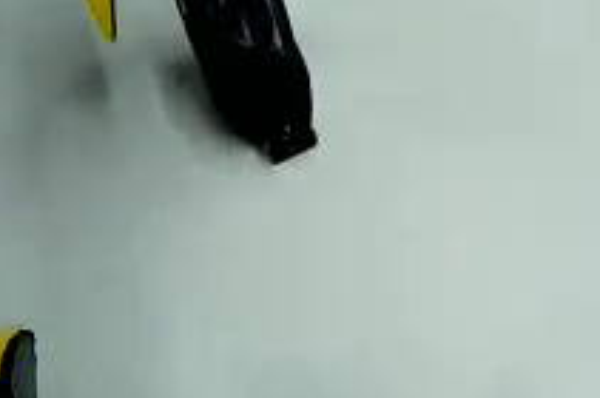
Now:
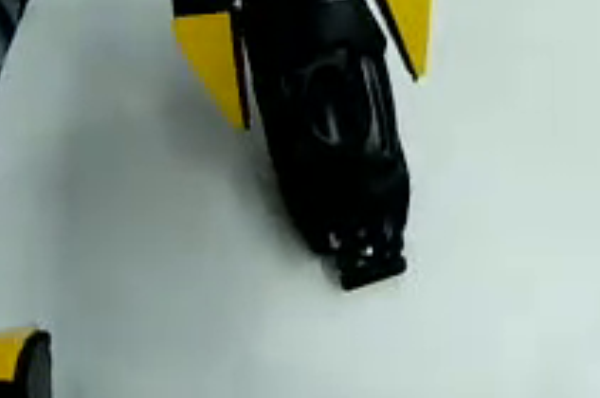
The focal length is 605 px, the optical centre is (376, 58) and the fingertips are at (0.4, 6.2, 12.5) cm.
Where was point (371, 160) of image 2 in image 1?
[277, 56]
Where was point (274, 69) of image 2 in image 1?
out of view
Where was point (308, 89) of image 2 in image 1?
[225, 10]
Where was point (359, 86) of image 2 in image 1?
[261, 1]
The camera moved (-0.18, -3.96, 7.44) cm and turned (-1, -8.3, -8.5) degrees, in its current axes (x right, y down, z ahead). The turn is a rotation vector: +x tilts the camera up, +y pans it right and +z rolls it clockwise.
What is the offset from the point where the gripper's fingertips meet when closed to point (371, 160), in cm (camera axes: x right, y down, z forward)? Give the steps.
Same point in image 1: (277, 56)
Lens distortion: small
Without the rotation = (277, 56) rotated by (1, 8.3, 8.5) degrees = (367, 38)
Shift in y = 38 - 160 = -122 px
Pixels from centre = 38 - 58 = -20 px
Depth = (focal length · move down - pixels from centre · move ahead) / shift = (605 · (-3.96) - (-20) · 7.44) / (-122) = (-2395.8 - (-148.8)) / (-122) = -2247 / (-122) = 18.4 cm
Right of the camera = (x - centre x) · depth / focal length = (371 - 376) · 18.4 / 605 = -0.2 cm
Down from the camera = (y - centre y) · depth / focal length = (160 - 58) · 18.4 / 605 = 3.1 cm
Offset = (right, down, depth) - fingertips = (-0.2, 3.1, 18.4) - (0.4, 6.2, 12.5) = (-0.6, -3.1, 5.9) cm
Between the fingers? no
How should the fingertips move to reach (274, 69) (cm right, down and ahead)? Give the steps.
Same point in image 1: out of view, so can't triangulate
Depth by eye ≈ 18.8 cm
Right of the camera = (x - centre x) · depth / focal length = (274 - 376) · 18.8 / 605 = -3.2 cm
Down from the camera = (y - centre y) · depth / focal length = (69 - 58) · 18.8 / 605 = 0.3 cm
Offset = (right, down, depth) - fingertips = (-3.2, 0.3, 18.8) - (0.4, 6.2, 12.5) = (-3.6, -5.9, 6.3) cm
Between the fingers? no
